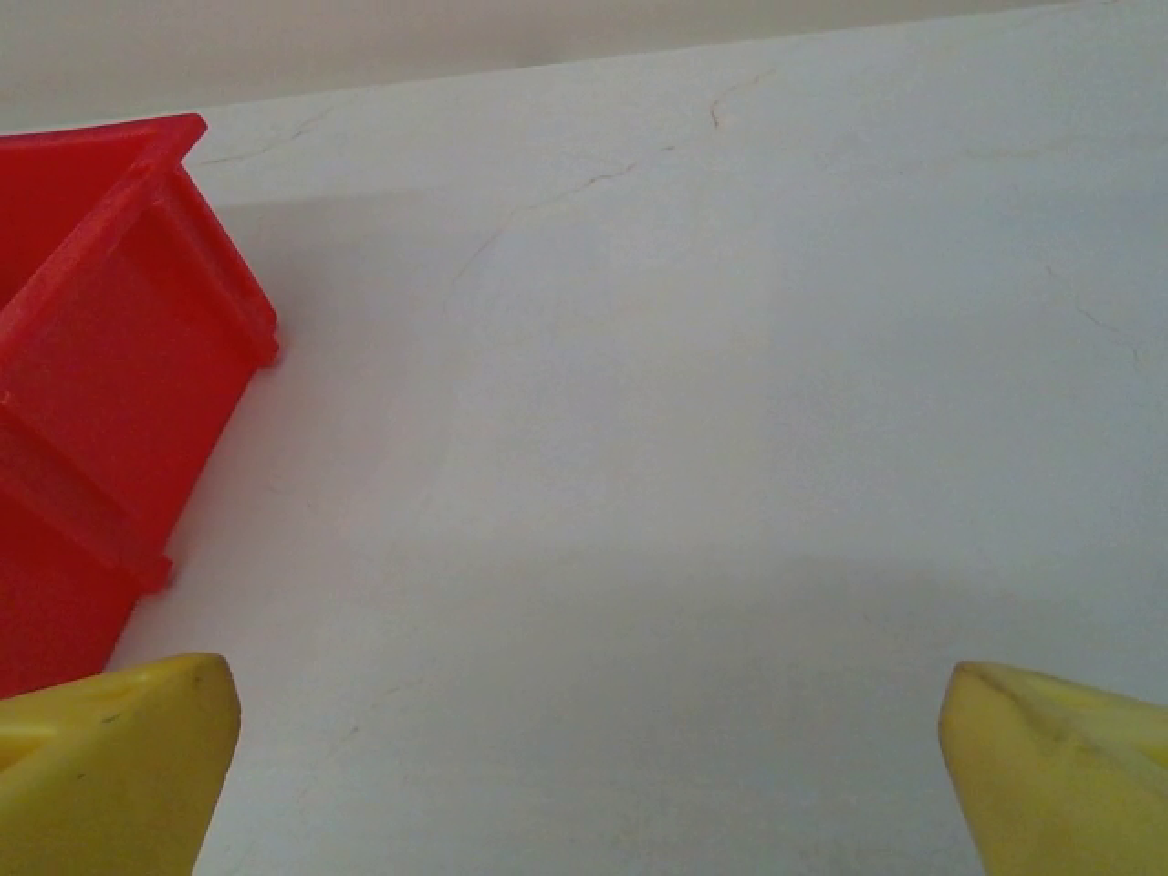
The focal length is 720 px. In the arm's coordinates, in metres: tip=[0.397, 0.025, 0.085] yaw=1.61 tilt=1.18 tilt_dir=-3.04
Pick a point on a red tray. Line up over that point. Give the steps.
Red tray: at (135, 318)
Where the gripper would land: (637, 822)
Offset right in the image ≈ -0.130 m
Offset up in the image ≈ 0.117 m
Image right, in the arm's axes = (cos(yaw), sin(yaw)) = (cos(1.61), sin(1.61)) = (-0.039, 0.999)
Image up, in the arm's axes = (-sin(yaw), cos(yaw)) = (-0.999, -0.039)
Move = offset right × image right + offset up × image up = -0.130 × (-0.039, 0.999) + 0.117 × (-0.999, -0.039) = (-0.112, -0.134) m
Goal = tip + move = (0.397, 0.025) + (-0.112, -0.134) = (0.285, -0.109) m
Length of the move = √((-0.112)² + (-0.134)²) = 0.175 m
Lined up already (within 0.02 m)? 0.175 ≥ 0.02, so no
